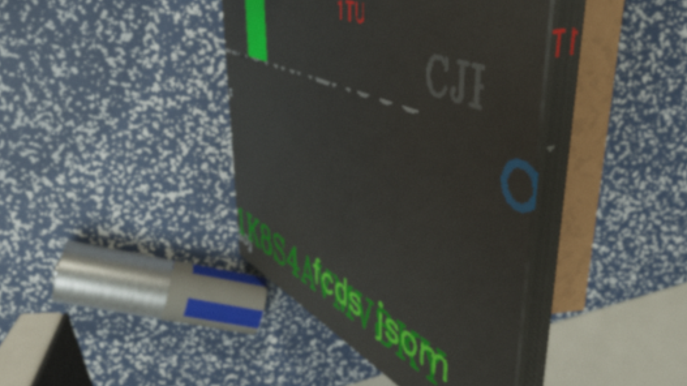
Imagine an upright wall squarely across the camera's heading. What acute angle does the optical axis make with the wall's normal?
Around 66 deg.

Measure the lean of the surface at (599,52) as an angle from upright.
Around 90 deg.

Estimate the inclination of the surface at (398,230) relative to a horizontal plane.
Around 67 deg.

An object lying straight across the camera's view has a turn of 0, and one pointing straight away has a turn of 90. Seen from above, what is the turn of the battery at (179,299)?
Around 18 deg.

